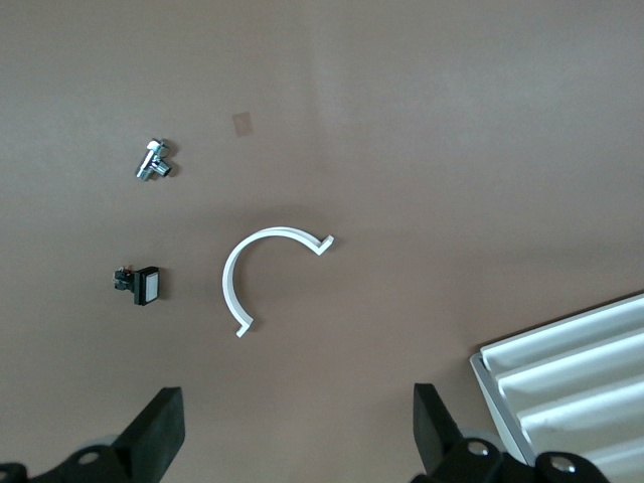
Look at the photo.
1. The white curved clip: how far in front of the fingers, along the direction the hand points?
The along-axis distance from the fingertips to the white curved clip works out to 367 millimeters.
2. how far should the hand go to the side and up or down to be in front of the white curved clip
The planar move that aligns the end effector with the white curved clip is 1 millimeter to the right and 29 millimeters up.
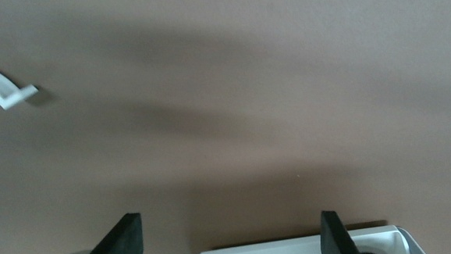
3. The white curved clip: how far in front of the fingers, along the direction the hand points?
The along-axis distance from the fingertips to the white curved clip works out to 146 millimeters.
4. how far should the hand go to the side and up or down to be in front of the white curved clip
The planar move that aligns the end effector with the white curved clip is 233 millimeters to the left and 58 millimeters up.
